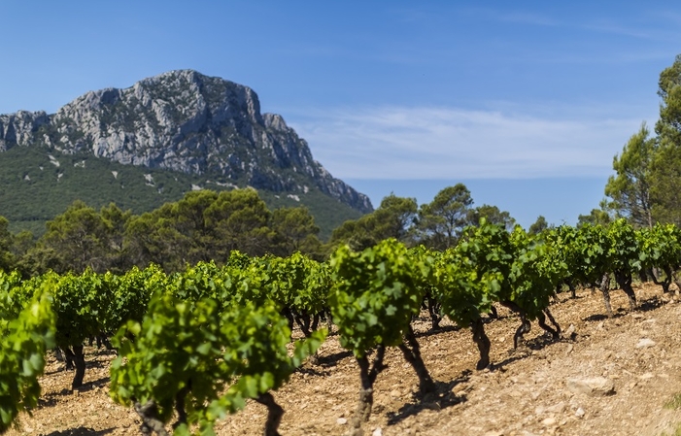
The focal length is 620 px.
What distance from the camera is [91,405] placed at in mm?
18641

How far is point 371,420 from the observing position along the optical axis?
12117 mm

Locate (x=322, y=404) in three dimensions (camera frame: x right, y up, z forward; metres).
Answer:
(-0.44, -4.44, 14.73)

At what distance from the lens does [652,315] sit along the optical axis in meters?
20.1

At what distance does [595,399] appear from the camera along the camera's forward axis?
11.7 metres

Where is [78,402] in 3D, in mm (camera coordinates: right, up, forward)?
(-8330, -5862, 19672)

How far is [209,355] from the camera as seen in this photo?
9.11m

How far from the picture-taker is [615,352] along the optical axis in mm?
14555

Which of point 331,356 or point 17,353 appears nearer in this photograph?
point 17,353

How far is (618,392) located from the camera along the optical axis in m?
11.9

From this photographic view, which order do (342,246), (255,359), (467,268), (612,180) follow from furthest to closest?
1. (612,180)
2. (467,268)
3. (342,246)
4. (255,359)

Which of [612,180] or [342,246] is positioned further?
[612,180]

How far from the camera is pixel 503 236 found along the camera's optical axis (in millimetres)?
16234

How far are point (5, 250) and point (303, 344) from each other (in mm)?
55673

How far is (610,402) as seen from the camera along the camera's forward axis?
11.5 metres

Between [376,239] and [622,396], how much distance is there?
6168cm

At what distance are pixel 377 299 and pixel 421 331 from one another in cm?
1645

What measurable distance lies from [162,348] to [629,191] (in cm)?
4394

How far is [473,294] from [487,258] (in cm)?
150

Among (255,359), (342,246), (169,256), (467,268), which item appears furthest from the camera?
(169,256)

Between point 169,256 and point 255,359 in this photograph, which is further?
point 169,256

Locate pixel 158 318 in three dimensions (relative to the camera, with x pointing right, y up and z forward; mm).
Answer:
(-2532, -1395, 8633)

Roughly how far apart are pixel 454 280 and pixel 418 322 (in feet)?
57.7
